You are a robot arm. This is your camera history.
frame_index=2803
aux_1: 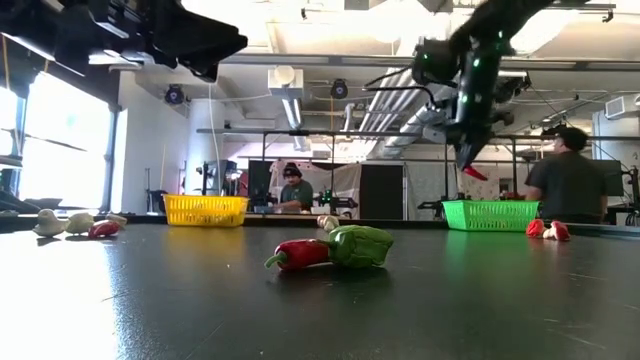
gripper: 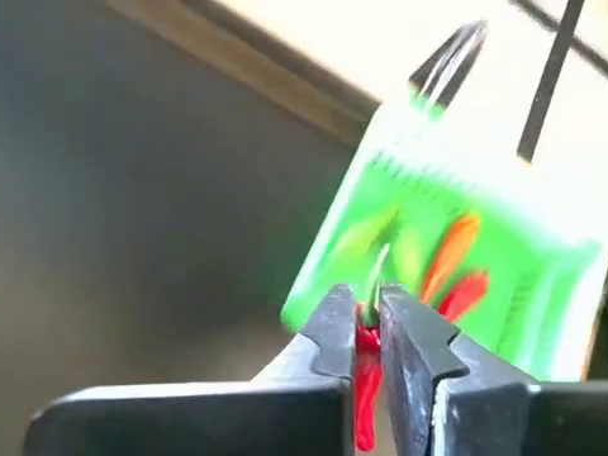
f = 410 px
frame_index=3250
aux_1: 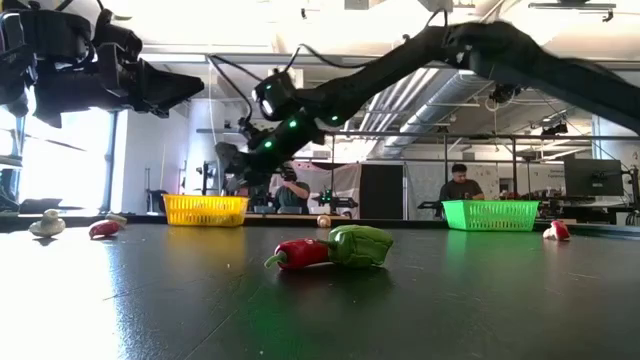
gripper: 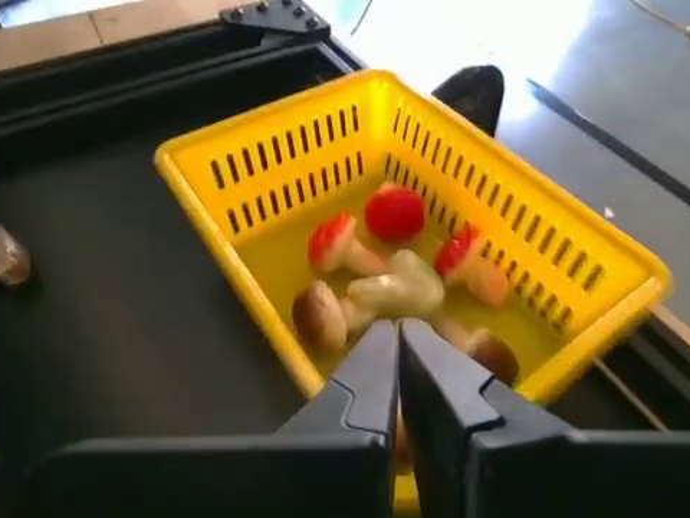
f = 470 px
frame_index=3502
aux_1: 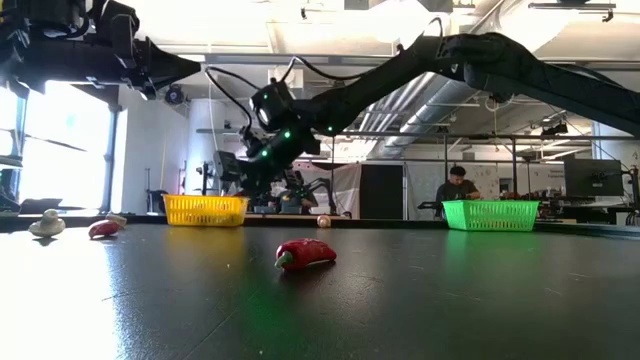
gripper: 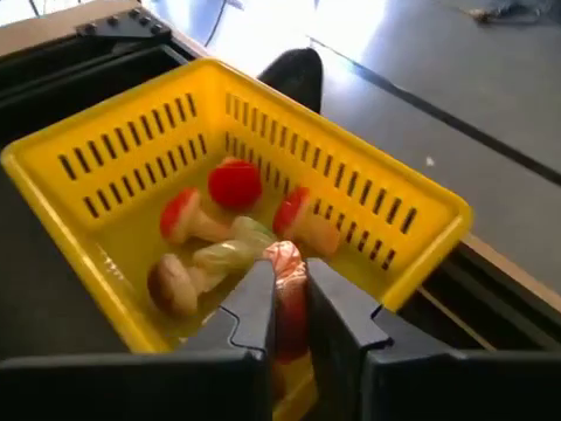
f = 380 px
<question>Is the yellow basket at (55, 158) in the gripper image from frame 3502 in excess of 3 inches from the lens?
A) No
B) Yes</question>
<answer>B) Yes</answer>
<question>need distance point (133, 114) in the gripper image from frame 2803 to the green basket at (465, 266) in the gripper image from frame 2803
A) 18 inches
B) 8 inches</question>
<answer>B) 8 inches</answer>
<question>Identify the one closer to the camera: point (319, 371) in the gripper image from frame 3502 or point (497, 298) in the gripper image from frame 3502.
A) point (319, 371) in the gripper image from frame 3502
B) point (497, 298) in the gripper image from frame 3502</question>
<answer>A) point (319, 371) in the gripper image from frame 3502</answer>
